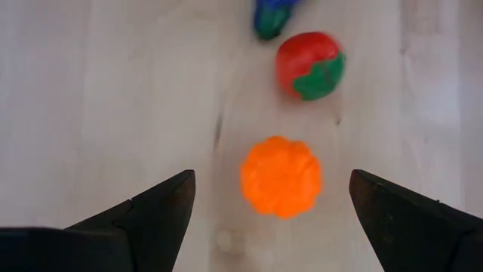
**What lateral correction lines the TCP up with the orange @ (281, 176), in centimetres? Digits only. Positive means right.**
1.1

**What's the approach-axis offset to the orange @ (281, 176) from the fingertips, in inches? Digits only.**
1.1

